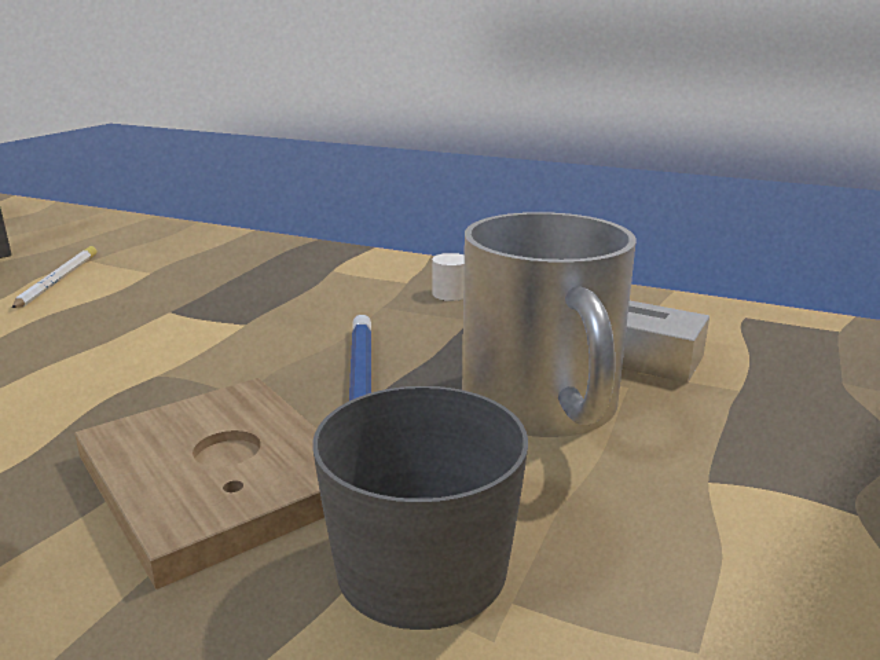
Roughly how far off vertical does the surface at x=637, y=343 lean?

approx. 0°

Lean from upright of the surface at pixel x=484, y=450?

approx. 5°

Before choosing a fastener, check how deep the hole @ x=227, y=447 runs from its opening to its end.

approx. 0.5 cm

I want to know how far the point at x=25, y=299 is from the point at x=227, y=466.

approx. 27.0 cm

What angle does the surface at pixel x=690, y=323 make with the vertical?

approx. 90°

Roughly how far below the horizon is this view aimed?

approx. 24°

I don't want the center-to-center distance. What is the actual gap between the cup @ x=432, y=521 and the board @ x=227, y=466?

approx. 1.3 cm

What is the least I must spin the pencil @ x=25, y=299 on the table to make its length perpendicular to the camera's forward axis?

approx. 89°

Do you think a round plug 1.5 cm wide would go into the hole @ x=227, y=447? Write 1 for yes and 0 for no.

1

